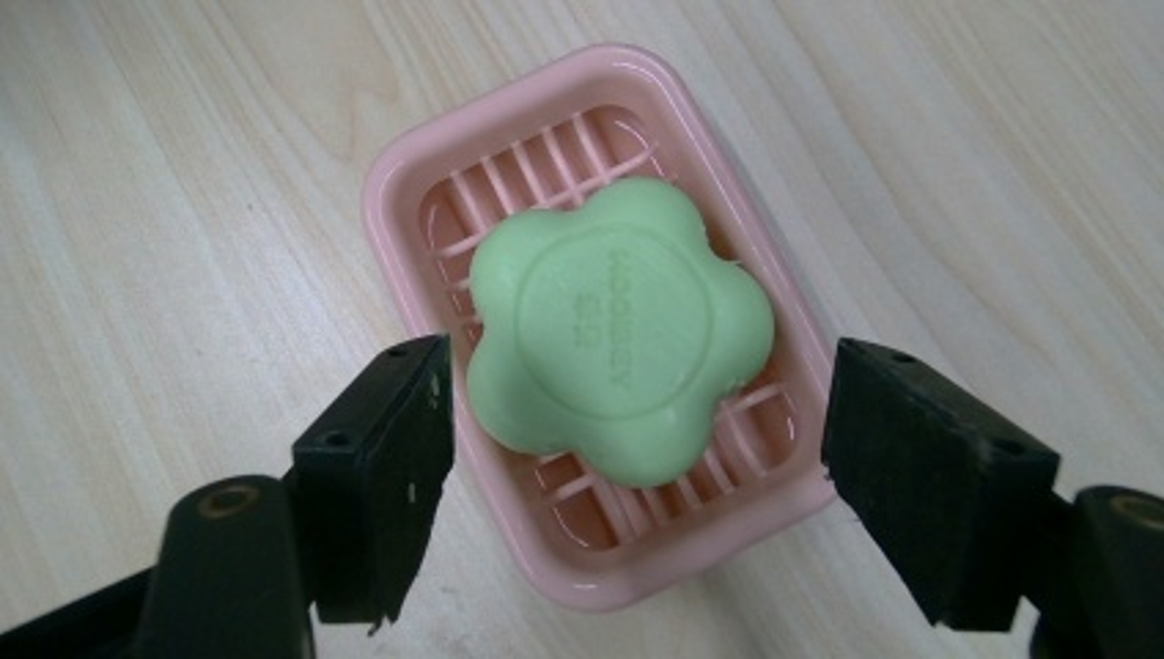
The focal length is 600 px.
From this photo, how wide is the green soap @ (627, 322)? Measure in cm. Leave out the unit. 5.7
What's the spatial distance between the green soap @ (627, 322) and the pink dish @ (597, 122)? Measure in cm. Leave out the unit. 6.5
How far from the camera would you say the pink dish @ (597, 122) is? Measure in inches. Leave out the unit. 6.1
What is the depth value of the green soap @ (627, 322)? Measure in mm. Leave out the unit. 117
